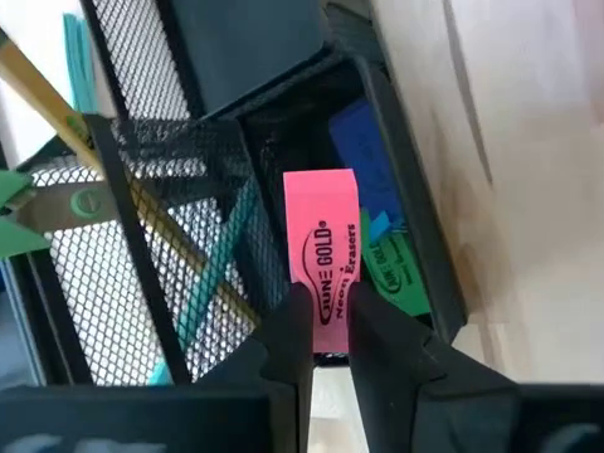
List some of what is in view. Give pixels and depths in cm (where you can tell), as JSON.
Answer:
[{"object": "yellow pencil", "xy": [43, 106], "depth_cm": 9.0}, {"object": "blue eraser", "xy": [357, 140], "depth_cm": 16.4}, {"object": "teal pen", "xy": [206, 290]}, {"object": "pink eraser", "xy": [322, 257], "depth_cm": 11.0}, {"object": "green eraser", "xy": [400, 276], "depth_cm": 16.9}]

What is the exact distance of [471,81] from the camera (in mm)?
154

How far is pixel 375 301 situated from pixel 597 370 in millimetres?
113

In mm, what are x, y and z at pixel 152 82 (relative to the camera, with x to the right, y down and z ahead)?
(-74, -71, 199)

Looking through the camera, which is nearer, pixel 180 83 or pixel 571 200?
pixel 571 200

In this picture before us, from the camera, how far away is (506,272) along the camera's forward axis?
0.525 ft

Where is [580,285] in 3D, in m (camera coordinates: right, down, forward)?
(0.100, 0.021, 0.148)

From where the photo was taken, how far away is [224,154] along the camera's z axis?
15.1 centimetres

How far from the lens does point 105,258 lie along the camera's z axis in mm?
141

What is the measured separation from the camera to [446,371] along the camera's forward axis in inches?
2.43

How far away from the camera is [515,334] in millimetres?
162

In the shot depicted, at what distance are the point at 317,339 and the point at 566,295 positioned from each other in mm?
102

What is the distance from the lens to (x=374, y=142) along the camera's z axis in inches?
6.29

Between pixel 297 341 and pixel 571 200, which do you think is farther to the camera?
pixel 571 200

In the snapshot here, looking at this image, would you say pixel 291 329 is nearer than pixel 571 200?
Yes

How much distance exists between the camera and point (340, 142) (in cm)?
16.9

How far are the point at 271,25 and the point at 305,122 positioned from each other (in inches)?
2.03

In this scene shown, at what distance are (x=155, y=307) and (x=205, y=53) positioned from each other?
0.159 metres
